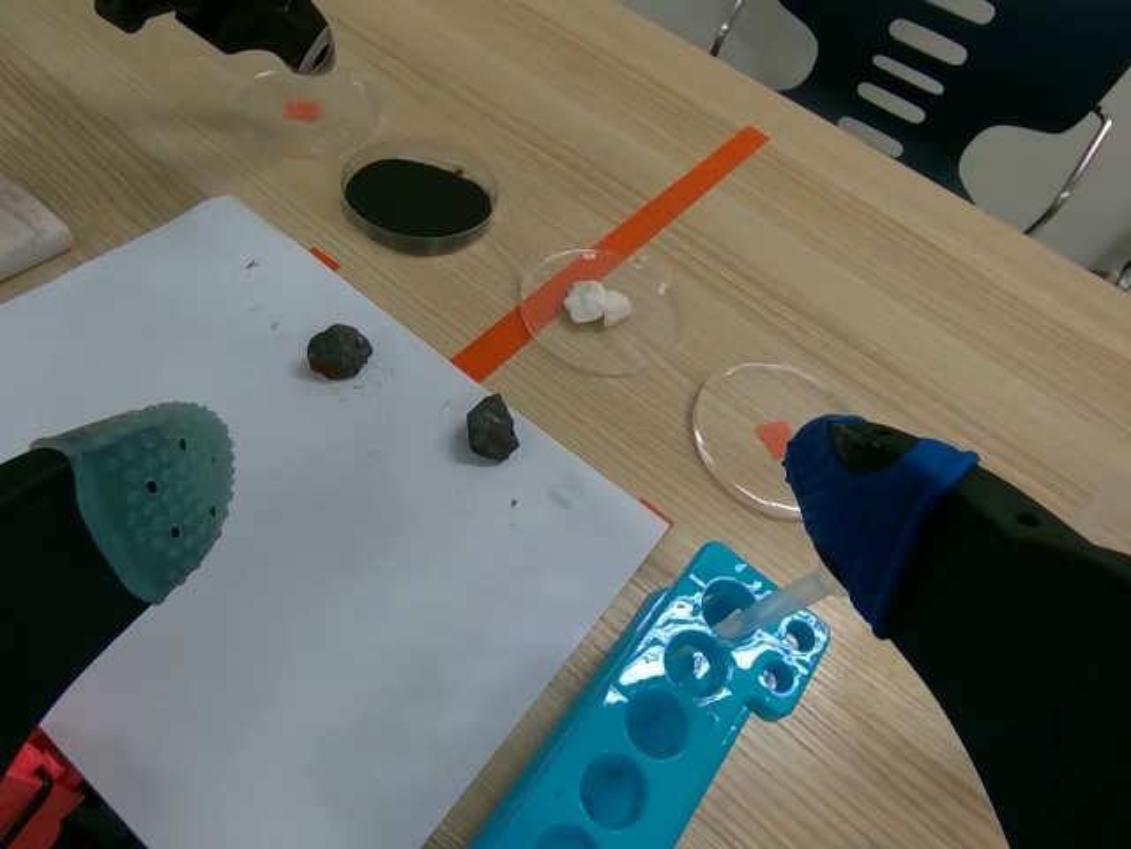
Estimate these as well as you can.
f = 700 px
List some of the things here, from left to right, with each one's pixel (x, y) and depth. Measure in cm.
- white chunk: [30, 234]; 31.8 cm
- clear petri dish: [281, 112]; 41.3 cm
- dark rock: [336, 352]; 30.8 cm
- white paper sheet: [379, 604]; 26.7 cm
- black powder: [409, 198]; 38.4 cm
- clear petri dish: [417, 198]; 38.6 cm
- dark rock: [490, 425]; 30.0 cm
- white chunk: [585, 301]; 35.4 cm
- white chunk: [619, 306]; 35.9 cm
- blue plastic tube rack: [630, 764]; 18.7 cm
- clear petri dish: [651, 333]; 36.6 cm
- clear petri dish: [744, 416]; 34.7 cm
- translucent plastic pipette: [808, 589]; 17.9 cm
- black chair: [930, 76]; 88.9 cm

